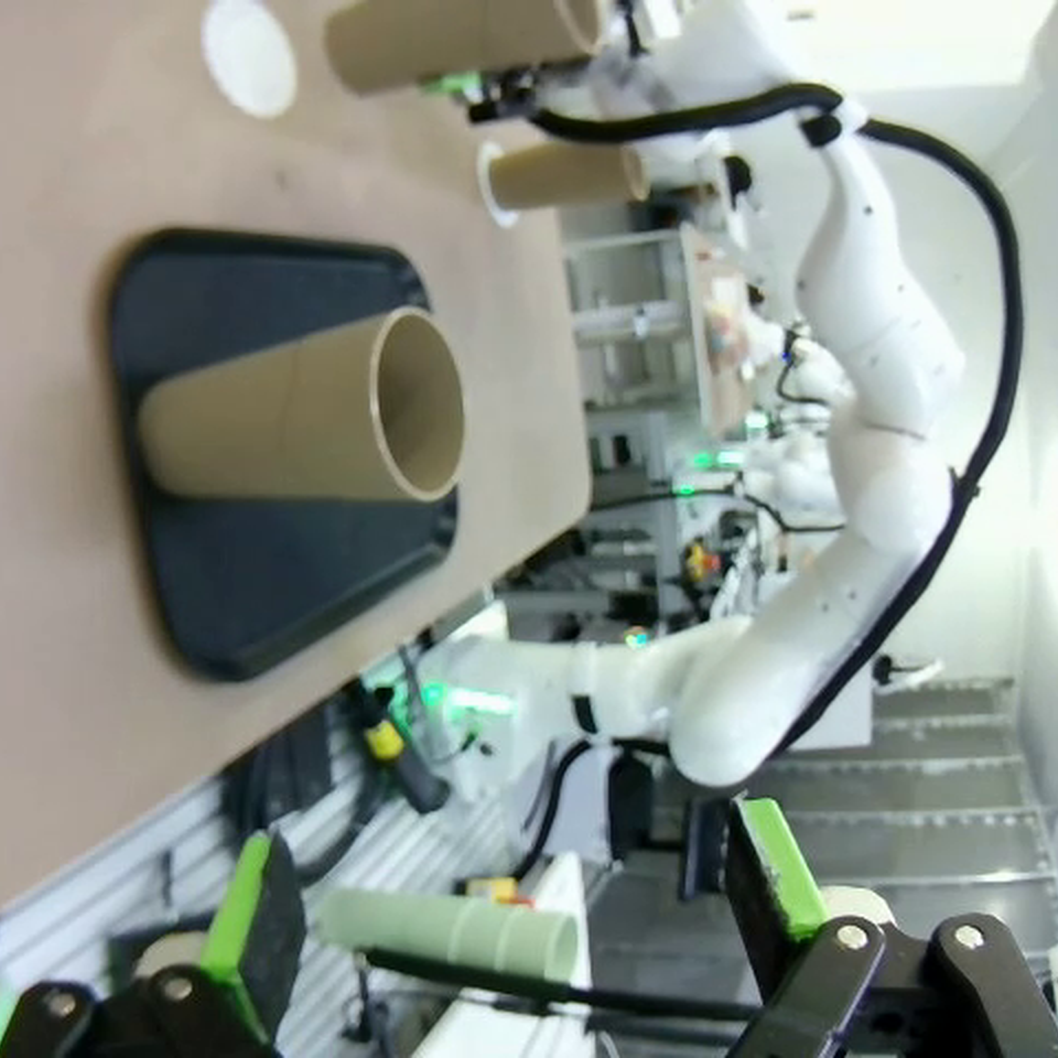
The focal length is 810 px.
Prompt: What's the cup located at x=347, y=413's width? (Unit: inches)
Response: 2.9 inches or so.

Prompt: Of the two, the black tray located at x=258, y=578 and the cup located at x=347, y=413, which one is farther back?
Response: The black tray, it's more distant.

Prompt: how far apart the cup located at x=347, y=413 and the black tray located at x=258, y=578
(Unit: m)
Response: approx 0.196 metres

